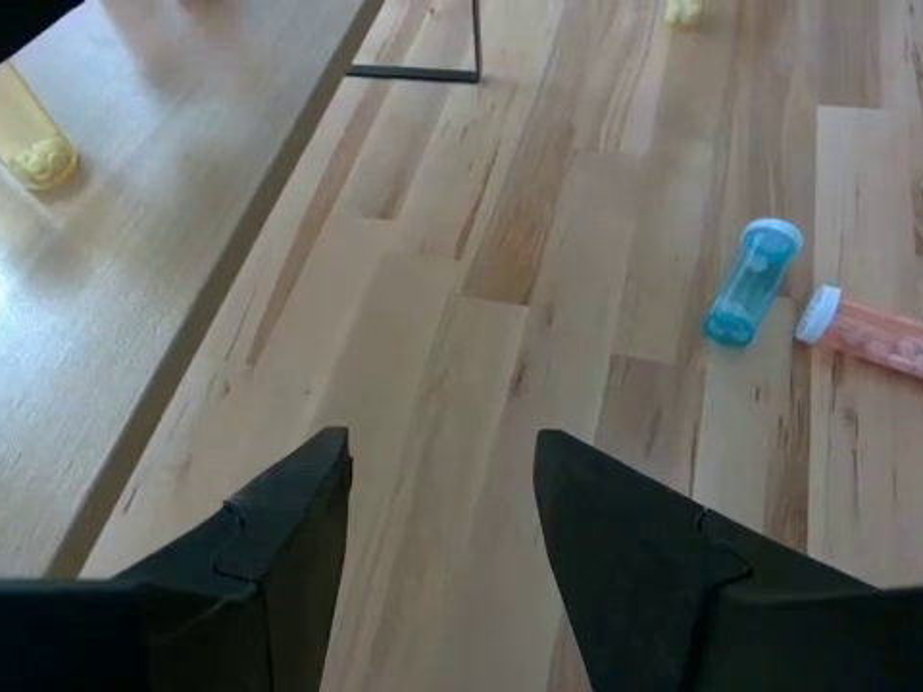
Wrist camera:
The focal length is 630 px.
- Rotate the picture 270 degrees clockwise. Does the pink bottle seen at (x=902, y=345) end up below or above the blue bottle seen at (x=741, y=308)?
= above
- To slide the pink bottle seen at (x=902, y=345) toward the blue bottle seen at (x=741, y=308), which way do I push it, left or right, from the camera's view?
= left
